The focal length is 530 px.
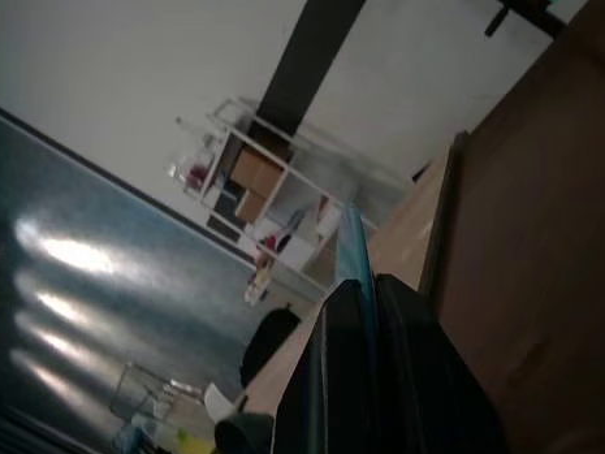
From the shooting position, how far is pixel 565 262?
325mm

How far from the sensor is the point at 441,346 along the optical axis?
7.9 centimetres

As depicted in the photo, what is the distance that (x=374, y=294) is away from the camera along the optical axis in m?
0.099

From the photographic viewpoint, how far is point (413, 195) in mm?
787

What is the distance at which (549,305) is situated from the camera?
0.315 metres

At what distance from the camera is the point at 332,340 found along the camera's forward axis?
7.9 centimetres

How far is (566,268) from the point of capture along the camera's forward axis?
1.049 feet

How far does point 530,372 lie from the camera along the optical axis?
0.973ft

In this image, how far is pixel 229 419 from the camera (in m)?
0.725
